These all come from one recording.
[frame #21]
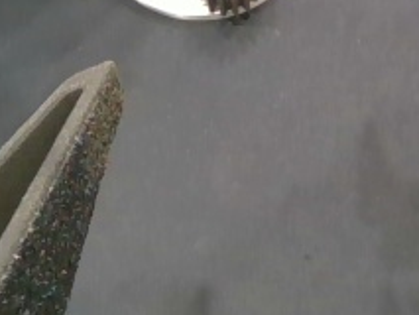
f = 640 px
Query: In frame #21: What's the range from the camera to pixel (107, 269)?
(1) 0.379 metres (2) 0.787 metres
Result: (1)
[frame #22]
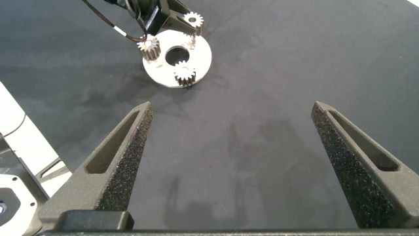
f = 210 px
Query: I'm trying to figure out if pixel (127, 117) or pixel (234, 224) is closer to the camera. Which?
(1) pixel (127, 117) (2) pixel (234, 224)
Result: (1)
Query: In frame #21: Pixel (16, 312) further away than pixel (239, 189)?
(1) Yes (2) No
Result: (2)
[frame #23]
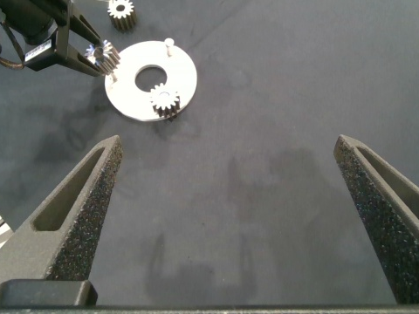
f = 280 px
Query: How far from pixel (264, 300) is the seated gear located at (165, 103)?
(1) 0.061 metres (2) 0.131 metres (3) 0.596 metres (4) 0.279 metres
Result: (4)
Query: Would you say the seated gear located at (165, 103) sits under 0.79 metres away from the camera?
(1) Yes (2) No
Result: (1)
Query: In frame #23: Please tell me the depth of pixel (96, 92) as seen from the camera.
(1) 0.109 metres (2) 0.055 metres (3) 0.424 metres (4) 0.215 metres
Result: (3)
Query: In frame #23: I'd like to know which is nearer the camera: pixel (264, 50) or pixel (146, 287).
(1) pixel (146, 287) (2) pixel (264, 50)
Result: (1)
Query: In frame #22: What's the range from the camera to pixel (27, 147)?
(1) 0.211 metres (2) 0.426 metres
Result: (2)
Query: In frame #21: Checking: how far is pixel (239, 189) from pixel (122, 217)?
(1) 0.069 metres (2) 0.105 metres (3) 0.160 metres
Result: (1)
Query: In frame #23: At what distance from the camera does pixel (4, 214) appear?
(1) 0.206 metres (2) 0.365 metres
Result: (2)
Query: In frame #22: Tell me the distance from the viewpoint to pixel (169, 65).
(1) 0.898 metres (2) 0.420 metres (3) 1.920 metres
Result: (2)
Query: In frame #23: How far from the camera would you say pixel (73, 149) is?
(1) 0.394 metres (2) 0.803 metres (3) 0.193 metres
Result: (1)
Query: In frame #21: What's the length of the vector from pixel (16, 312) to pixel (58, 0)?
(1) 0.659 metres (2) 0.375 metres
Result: (2)
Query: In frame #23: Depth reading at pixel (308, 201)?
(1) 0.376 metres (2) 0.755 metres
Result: (1)
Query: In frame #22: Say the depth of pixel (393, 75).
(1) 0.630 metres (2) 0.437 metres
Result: (2)
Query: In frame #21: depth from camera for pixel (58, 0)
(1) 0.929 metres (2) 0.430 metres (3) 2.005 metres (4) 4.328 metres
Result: (2)
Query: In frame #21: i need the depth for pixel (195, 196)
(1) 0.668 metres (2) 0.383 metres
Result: (2)
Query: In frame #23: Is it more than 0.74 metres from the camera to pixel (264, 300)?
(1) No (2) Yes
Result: (1)
